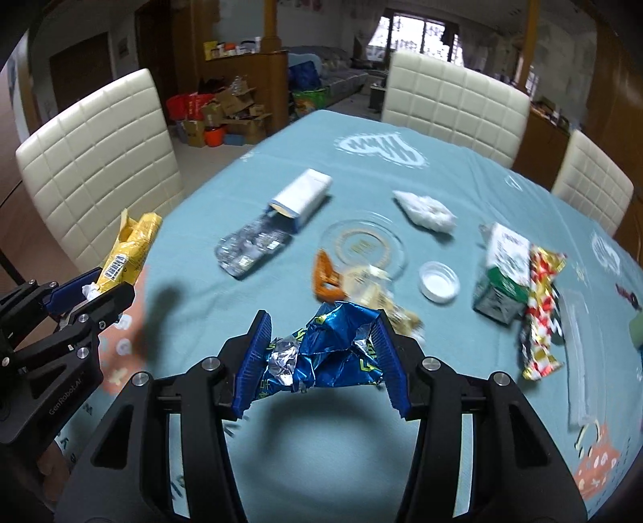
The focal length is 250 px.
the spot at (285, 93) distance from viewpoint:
1.893 m
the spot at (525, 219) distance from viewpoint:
0.308 m
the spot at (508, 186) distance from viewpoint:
0.374 m
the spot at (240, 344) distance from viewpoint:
0.084 m
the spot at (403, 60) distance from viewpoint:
0.459 m
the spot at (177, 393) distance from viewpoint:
0.061 m
